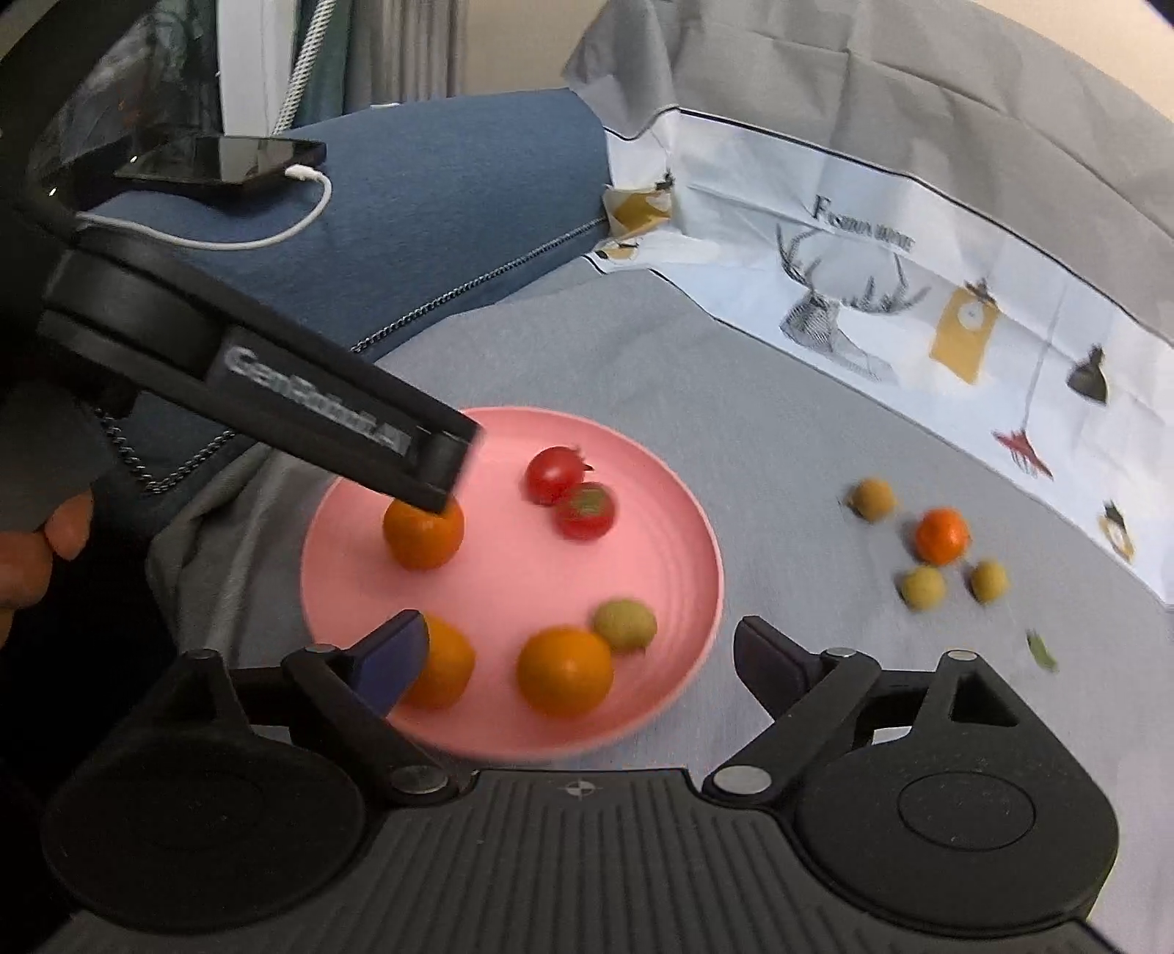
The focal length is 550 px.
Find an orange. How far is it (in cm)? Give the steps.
Position in the image: (564, 664)
Endpoints: (516, 671), (613, 671)
Size in pixels = 613 - 516 = 97 px
Real size ~ 3.9 cm
Distance from the camera = focal length * real size / size in pixels = 550 * 3.9 / 97 = 22.1 cm
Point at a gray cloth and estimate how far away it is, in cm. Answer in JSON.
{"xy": [768, 442], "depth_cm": 37.5}
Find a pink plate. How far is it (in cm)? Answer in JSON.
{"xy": [515, 577], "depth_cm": 26.7}
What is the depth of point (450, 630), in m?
0.216
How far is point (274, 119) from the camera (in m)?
0.753
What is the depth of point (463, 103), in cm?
42.3
